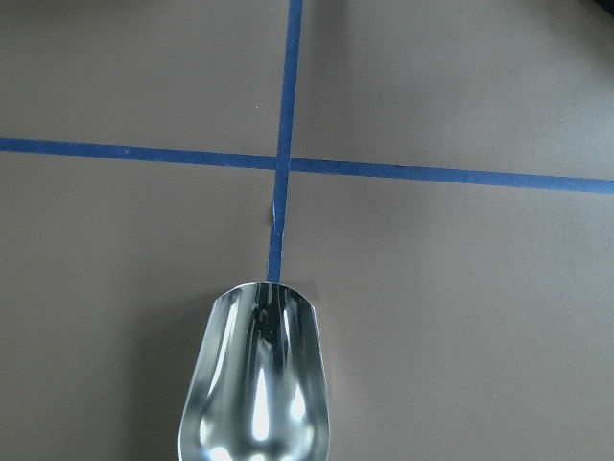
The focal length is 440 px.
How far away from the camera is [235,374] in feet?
0.994

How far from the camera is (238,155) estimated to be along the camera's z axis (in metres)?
0.335

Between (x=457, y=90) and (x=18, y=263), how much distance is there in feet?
1.165

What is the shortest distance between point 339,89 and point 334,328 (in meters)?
0.180

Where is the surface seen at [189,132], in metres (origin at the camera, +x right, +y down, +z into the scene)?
(-0.090, -0.074, 0.336)

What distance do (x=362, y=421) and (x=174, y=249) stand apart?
18.7 cm

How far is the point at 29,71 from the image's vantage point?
34.0 cm

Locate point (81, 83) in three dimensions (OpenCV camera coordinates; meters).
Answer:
(-0.174, -0.112, 0.339)

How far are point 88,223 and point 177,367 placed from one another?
4.97 inches

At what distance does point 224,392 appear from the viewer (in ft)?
0.984

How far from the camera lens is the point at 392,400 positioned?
324mm

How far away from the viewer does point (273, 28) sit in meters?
0.340

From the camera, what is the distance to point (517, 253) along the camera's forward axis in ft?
1.079

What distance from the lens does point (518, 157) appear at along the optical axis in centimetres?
33.3

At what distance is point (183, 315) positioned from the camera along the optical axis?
32.8 cm

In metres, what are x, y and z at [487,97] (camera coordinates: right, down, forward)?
(0.136, -0.100, 0.336)

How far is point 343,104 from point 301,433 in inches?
9.40

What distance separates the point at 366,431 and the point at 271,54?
0.290 metres
